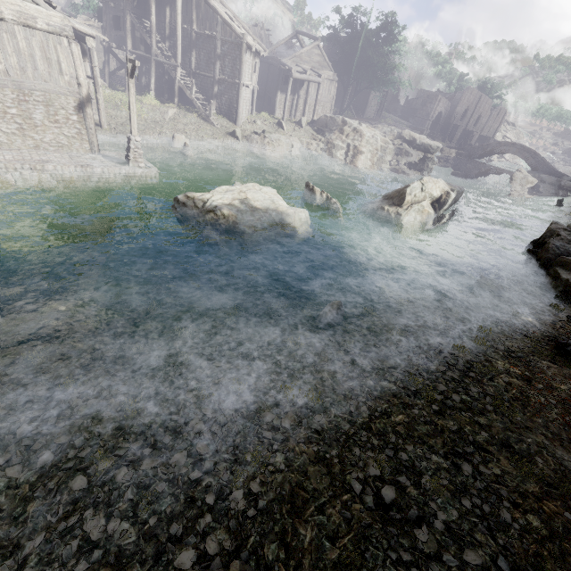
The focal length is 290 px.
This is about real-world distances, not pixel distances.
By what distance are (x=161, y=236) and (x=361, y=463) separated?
11.4m

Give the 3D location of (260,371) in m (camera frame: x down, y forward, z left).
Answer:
(2.07, 6.88, 0.61)

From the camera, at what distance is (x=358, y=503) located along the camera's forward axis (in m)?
4.44

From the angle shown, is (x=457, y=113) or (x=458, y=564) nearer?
(x=458, y=564)

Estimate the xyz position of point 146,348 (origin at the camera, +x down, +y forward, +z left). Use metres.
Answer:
(1.59, 7.22, 3.51)

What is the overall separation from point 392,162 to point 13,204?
39850mm

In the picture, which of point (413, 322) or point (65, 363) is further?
point (413, 322)

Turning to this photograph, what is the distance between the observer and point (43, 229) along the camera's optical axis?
11.2 m

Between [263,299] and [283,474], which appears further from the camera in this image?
[263,299]

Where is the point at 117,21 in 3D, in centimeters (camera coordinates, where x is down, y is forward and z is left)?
(-2362, 2558, 1507)

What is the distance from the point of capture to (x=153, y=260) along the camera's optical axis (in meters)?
10.9

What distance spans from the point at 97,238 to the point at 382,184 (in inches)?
1025

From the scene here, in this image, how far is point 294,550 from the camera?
3879 mm

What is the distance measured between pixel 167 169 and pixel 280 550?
2033cm

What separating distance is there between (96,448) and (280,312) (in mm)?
5687

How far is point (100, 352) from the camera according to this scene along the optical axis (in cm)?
694

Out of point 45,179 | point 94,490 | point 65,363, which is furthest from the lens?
point 45,179

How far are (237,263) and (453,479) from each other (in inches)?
373

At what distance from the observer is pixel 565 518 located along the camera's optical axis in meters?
4.39

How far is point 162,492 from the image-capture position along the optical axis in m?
4.41

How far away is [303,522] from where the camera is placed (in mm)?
4172

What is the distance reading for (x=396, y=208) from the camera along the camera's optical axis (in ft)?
56.5

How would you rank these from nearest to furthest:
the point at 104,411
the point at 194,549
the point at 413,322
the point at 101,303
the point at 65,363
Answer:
the point at 194,549 → the point at 104,411 → the point at 65,363 → the point at 101,303 → the point at 413,322
